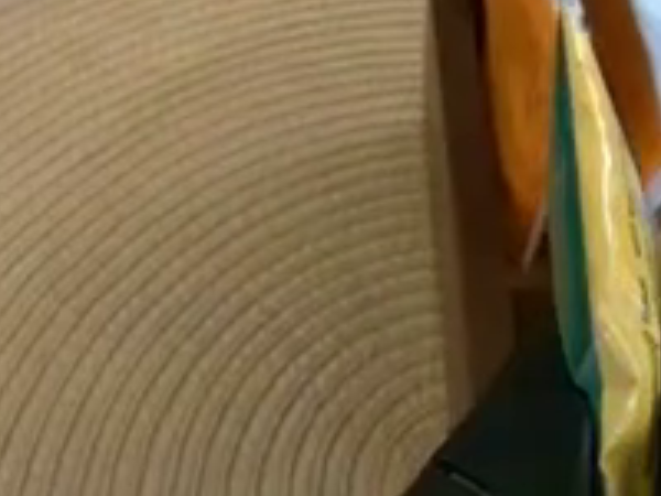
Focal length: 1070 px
Report the depth value at the surface at (38, 319). In cm, please. Format: JSON

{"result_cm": 23.7}

What's the range from the camera to the surface at (137, 345) (cm)? Format: JSON

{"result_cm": 23.1}

From the camera's point of view, how much farther is the surface at (335, 322) than the surface at (589, 209) (cm)? Format: JSON

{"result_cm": 13.4}

What's the camera's distance to the surface at (229, 368) (cm)? Format: JSON

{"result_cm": 22.6}

